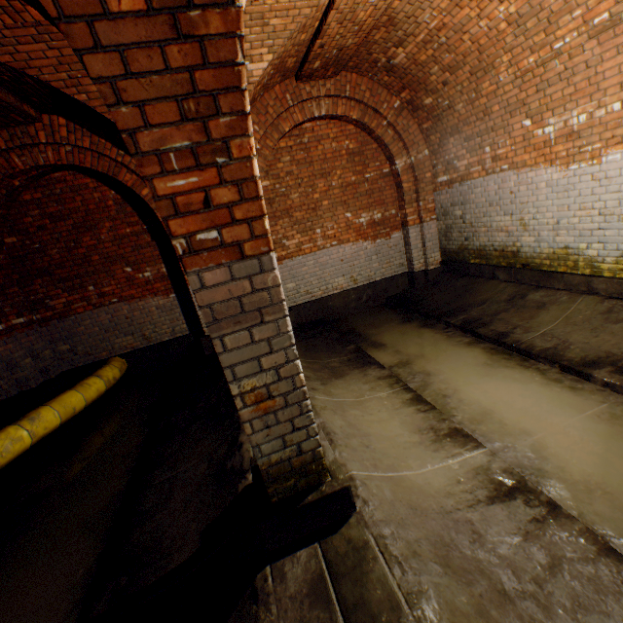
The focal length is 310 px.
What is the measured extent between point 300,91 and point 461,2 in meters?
2.80

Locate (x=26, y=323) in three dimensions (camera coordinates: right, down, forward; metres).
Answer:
(-5.35, 0.23, 5.86)

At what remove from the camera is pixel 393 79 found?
5820mm

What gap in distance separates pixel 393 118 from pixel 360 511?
274 inches

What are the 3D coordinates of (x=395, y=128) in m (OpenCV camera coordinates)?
(1.74, -3.80, 6.45)

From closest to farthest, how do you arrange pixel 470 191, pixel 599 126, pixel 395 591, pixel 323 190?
pixel 395 591, pixel 599 126, pixel 470 191, pixel 323 190

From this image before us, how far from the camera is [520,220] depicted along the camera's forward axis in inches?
207

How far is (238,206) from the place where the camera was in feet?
5.10

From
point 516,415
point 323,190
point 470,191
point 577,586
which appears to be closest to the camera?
point 577,586

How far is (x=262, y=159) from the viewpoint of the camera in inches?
237

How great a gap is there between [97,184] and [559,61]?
7.47 meters

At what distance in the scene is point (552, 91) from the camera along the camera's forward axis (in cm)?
414

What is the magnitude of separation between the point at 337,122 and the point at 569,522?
7.09 metres

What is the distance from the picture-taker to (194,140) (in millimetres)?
1416

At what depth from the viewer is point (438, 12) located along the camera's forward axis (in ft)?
13.9

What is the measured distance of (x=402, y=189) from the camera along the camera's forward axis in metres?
6.98

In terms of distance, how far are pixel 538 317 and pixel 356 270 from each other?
375 centimetres

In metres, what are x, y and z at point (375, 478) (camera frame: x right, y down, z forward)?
(0.50, 1.31, 2.44)

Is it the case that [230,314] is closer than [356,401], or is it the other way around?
[230,314]

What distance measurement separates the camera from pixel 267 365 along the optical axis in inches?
71.5

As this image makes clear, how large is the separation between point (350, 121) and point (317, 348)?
4732 millimetres

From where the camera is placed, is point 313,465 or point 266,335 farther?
point 313,465

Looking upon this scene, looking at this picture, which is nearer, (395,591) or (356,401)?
(395,591)
